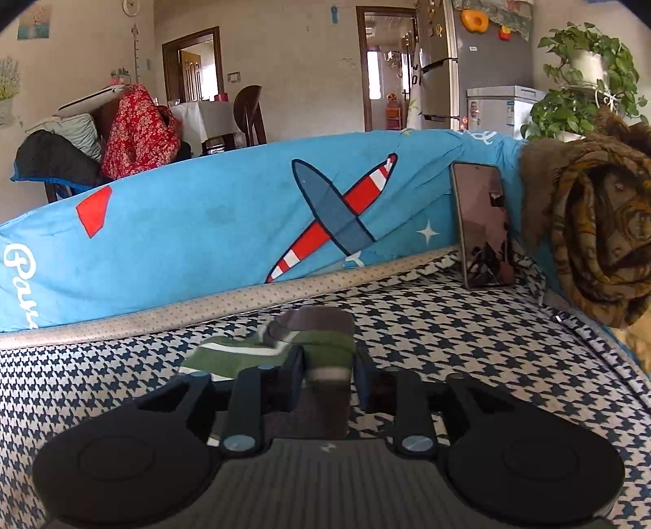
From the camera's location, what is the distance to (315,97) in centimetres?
318.3

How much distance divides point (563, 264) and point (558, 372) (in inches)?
3.87

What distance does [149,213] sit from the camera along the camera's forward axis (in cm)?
30.7

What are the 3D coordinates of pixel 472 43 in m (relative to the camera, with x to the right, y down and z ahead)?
(0.820, -1.352, 1.161)

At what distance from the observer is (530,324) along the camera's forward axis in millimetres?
265

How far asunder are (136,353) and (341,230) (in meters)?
0.275

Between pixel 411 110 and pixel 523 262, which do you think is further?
pixel 411 110

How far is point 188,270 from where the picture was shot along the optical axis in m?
0.331

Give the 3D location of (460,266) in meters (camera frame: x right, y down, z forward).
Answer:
(0.173, -0.021, 0.368)

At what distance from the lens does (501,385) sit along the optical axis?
0.209m

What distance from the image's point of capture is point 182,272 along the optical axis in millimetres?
330

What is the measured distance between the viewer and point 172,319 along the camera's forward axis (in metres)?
0.316

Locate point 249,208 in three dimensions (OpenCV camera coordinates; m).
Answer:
(-0.088, -0.084, 0.328)

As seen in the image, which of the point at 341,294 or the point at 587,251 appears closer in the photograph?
the point at 587,251

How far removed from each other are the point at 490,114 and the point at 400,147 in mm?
1214

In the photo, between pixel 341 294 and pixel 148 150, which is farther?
pixel 148 150

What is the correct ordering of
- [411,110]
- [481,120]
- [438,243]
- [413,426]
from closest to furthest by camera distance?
[413,426]
[438,243]
[481,120]
[411,110]

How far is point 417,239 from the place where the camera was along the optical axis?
372mm

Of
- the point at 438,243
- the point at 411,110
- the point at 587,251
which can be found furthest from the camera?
the point at 411,110

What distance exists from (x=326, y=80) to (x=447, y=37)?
2.297m

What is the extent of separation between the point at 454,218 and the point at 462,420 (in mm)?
353

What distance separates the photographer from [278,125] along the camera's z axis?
3.369 metres

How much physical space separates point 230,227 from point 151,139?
1.056 m
